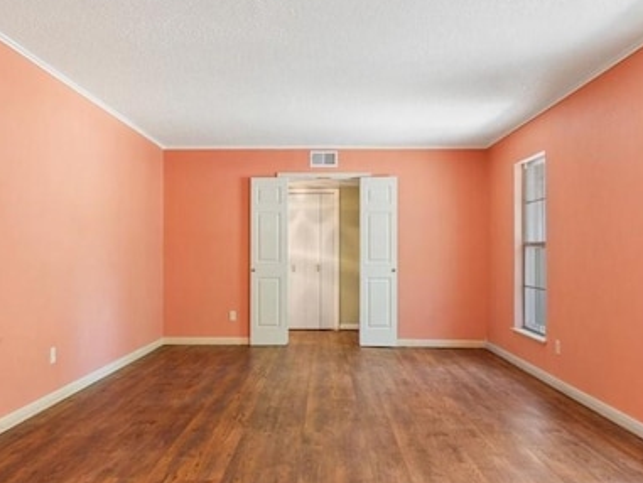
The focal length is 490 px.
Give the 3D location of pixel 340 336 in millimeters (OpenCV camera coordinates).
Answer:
(261, 1341, 6814)

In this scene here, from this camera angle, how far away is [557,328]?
4184 mm

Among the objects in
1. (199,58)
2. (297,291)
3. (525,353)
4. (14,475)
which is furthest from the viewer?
(297,291)

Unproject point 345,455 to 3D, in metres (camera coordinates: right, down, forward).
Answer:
(0.13, 1.21, 2.74)

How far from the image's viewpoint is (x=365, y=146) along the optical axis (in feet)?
19.9

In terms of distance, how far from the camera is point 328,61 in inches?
135

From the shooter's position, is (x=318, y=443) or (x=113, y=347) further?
(x=113, y=347)

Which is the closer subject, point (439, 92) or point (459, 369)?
point (439, 92)

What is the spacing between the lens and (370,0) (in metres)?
2.62

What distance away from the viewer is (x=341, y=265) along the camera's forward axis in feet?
24.6

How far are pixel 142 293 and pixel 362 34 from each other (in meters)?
3.81

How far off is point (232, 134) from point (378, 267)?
237 centimetres

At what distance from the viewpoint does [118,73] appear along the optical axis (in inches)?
146

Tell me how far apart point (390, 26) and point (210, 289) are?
164 inches

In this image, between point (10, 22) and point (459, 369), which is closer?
point (10, 22)

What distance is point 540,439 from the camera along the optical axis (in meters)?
2.97

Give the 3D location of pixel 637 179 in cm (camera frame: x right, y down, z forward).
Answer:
(202, -39, 315)

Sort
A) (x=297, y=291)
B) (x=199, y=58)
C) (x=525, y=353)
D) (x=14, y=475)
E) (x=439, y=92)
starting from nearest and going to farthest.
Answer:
(x=14, y=475) → (x=199, y=58) → (x=439, y=92) → (x=525, y=353) → (x=297, y=291)

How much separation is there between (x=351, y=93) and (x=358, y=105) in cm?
34

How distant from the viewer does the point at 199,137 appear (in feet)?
18.7

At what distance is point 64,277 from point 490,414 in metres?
3.36

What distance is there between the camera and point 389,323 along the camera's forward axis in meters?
6.07

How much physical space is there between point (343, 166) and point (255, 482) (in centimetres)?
433
